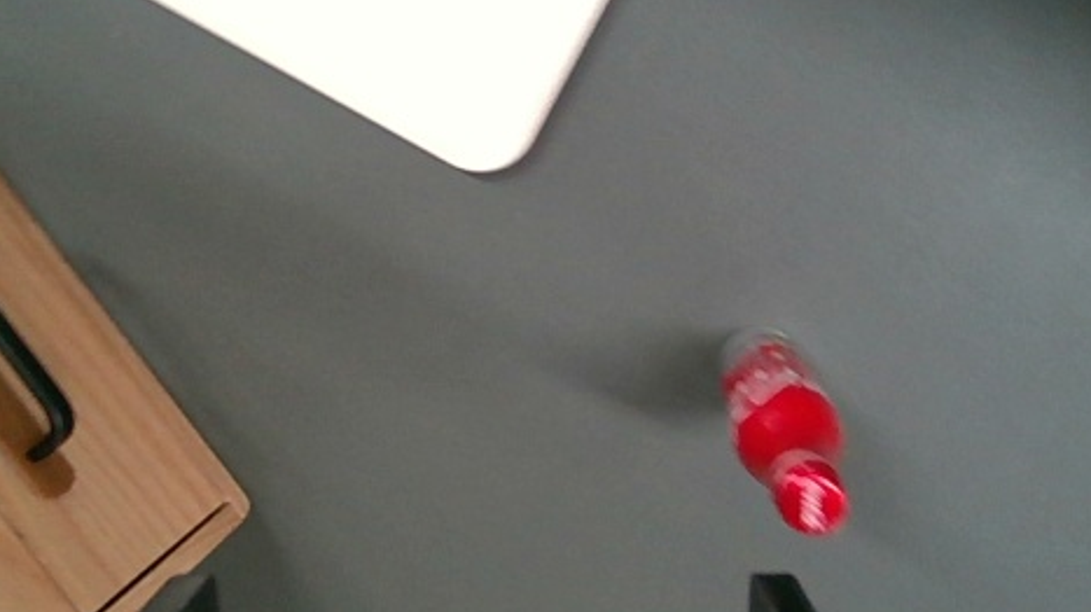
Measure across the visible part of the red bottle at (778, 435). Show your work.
Actual span ≈ 5.0 cm
Edges: (734, 444), (839, 424)
Span in the image = √((839 − 734)² + (444 − 424)²) = 107 px
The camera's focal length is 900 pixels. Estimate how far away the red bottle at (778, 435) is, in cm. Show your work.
Depth = focal length × actual span ÷ span in the image = 900 × 5.0 ÷ 107 = 42.1 cm
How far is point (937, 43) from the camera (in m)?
0.496
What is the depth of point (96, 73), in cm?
56.5
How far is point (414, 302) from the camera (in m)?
0.566
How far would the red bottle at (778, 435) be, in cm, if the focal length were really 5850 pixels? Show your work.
Depth = focal length × actual span ÷ span in the image = 5850 × 5.0 ÷ 107 = 273.4 cm
